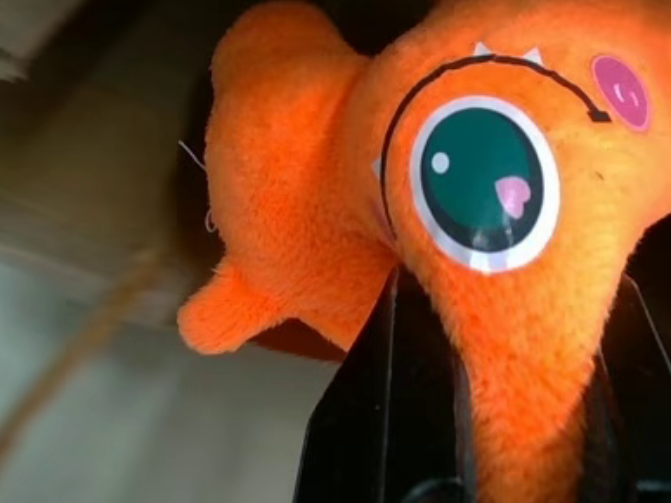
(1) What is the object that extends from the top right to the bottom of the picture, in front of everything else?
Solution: An orange plush toy.
(2) For the point at (271, 264) and the orange fish-like plush toy at (503, 195), whose distance to the camera is larger?
Solution: the point at (271, 264)
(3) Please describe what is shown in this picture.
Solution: The picture shows a close view of an orange plush toy with a large green eye at a black gripper, against a blurred brown and grey background.
(4) I need to know: is the point at (286, 11) nearer the camera than the point at (635, 26) is?
Solution: nope
(5) How much more distant from the viewpoint is the point at (163, 450) than the point at (593, 340)? A rough figure will do.
Solution: approx. 107 mm
(6) Kindly provide the distance between the point at (229, 122) and the point at (163, 450). A rough figure will do.
Solution: approx. 91 mm
